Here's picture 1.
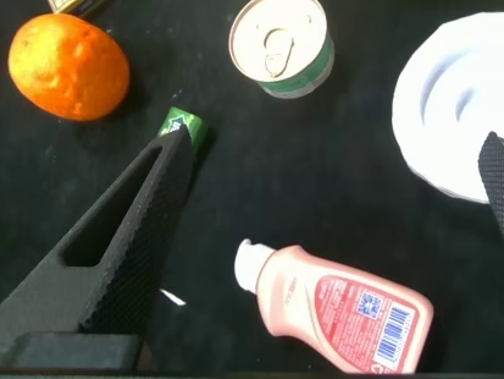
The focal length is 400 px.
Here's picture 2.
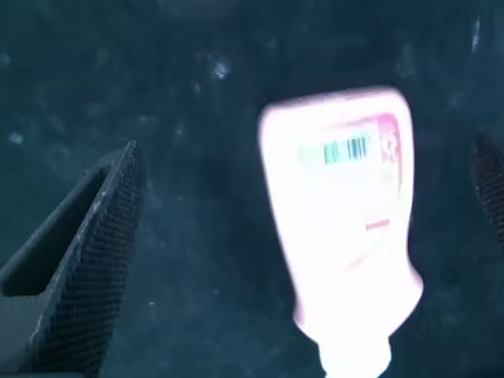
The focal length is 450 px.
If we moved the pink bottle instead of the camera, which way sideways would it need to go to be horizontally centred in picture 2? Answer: left
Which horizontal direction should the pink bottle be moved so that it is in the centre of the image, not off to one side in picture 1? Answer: left
